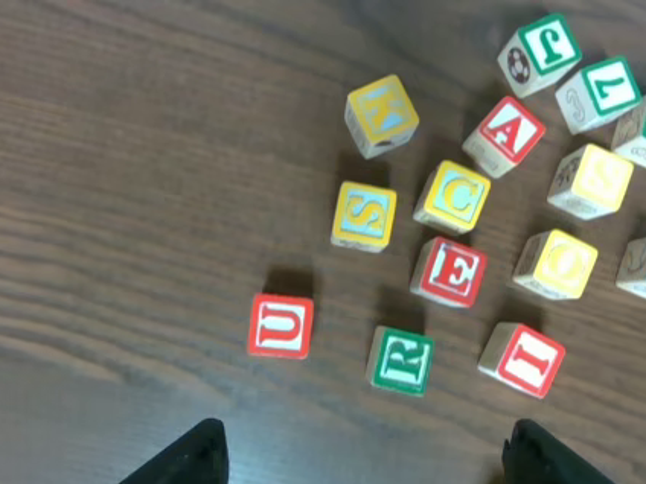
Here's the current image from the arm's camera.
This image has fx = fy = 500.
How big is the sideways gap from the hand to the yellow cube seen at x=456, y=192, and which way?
It's 5.0 cm right.
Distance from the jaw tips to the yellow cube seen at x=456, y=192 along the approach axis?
Something like 18.6 cm.
